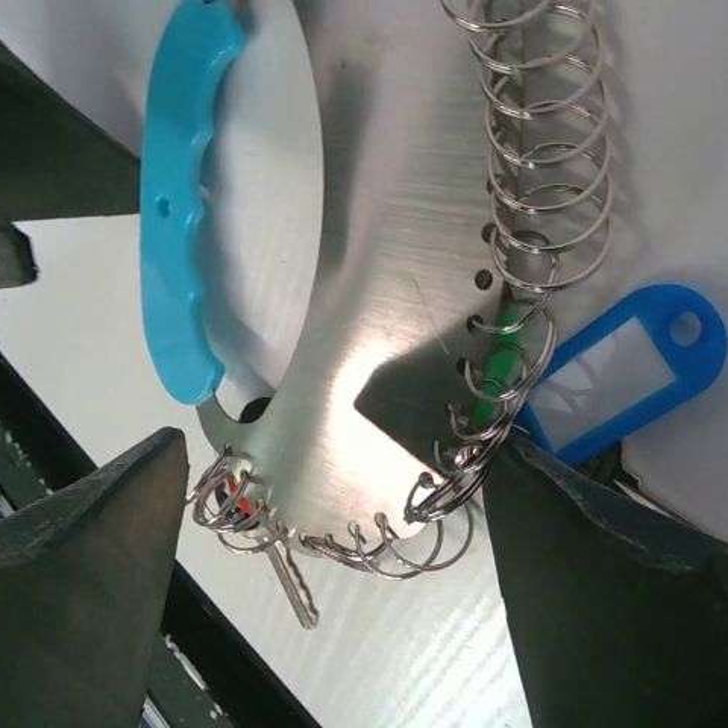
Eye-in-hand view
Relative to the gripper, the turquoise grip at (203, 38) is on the left.
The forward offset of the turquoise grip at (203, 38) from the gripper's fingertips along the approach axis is 9.2 cm.
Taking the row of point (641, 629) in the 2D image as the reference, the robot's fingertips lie above it.
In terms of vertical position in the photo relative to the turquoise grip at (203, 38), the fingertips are further down.
